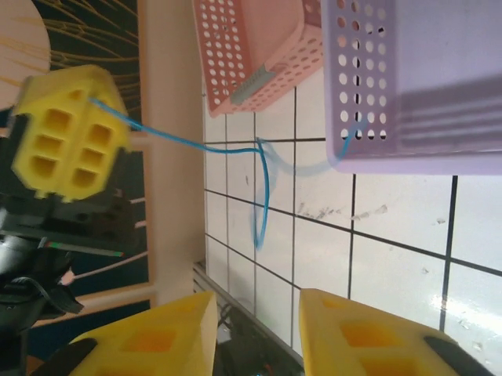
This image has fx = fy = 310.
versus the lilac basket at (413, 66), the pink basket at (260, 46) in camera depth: farther
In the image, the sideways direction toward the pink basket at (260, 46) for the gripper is right.
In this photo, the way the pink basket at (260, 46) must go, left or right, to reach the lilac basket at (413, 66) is right.
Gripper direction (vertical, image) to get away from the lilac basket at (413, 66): down.
